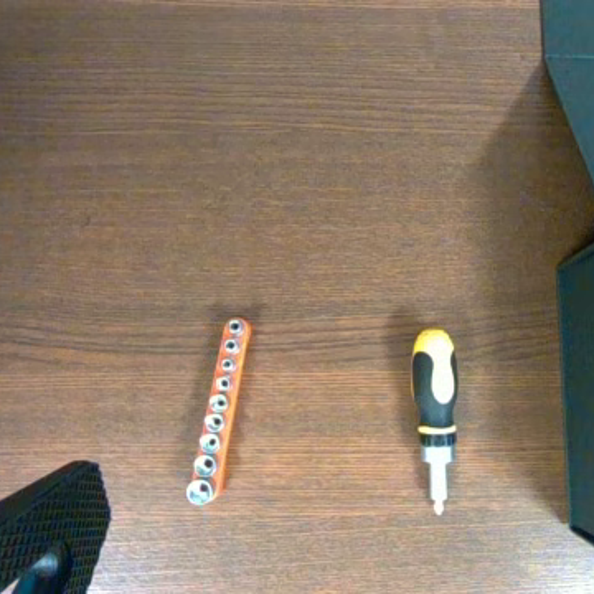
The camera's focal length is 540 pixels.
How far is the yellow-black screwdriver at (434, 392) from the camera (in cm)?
36.4
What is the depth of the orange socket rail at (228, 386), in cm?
34.5
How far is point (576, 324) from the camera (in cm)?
35.6
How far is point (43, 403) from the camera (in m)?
0.361
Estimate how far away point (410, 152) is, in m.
0.399
